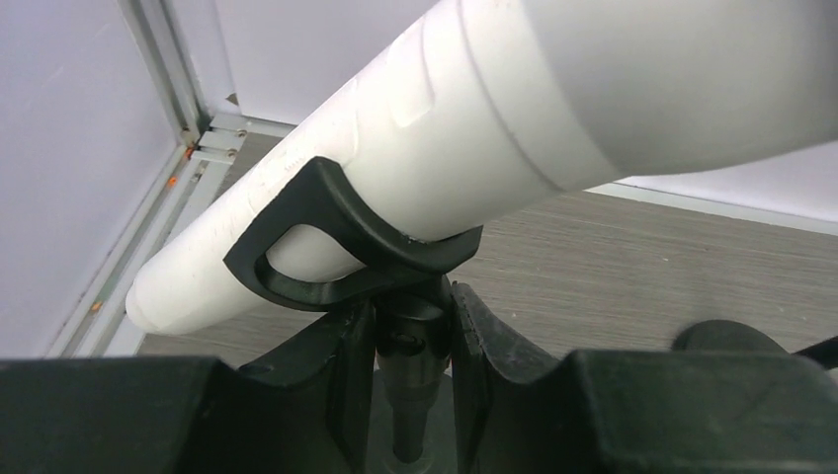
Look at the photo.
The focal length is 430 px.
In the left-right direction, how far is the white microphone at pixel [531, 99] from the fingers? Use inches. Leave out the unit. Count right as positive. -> 0.6
